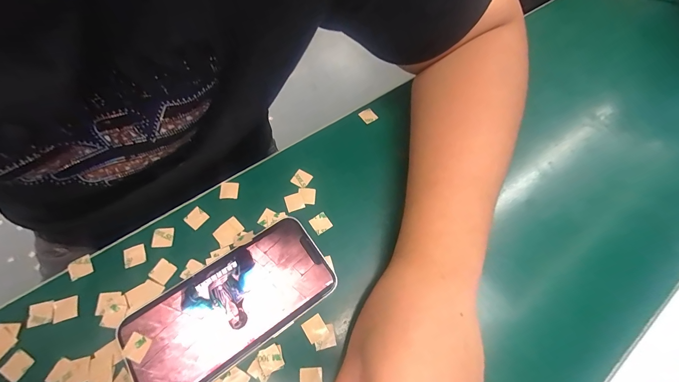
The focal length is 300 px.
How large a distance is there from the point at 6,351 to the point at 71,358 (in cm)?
4.4

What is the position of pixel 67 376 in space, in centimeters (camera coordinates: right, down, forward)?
(-17.9, 12.2, 19.8)

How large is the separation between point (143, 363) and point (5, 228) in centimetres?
126.7

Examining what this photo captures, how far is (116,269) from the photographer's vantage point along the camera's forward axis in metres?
0.229

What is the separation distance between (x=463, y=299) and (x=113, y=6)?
250 millimetres

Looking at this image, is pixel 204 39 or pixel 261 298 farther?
pixel 261 298

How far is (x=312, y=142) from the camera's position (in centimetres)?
29.5

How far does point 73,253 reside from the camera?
39.5cm

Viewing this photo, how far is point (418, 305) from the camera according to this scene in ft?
0.563

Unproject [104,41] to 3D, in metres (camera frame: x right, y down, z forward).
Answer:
(-0.129, -0.082, 0.165)

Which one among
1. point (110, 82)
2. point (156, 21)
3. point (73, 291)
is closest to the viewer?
point (156, 21)

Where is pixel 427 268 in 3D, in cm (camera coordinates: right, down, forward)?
(5.4, 4.8, 18.4)

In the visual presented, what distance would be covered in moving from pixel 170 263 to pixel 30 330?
9.6 centimetres

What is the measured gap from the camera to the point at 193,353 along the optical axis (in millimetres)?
202

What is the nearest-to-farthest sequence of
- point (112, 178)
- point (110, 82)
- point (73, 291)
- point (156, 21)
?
point (156, 21) → point (110, 82) → point (73, 291) → point (112, 178)

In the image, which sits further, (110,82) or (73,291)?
(73,291)

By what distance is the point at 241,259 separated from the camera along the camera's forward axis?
0.751 ft

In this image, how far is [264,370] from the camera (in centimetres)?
20.5

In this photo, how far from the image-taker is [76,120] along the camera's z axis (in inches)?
7.36

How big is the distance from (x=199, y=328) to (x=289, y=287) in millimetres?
66

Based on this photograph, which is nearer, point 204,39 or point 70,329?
point 204,39

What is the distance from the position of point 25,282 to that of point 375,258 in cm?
132.2

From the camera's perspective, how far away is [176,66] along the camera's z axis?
18.9cm
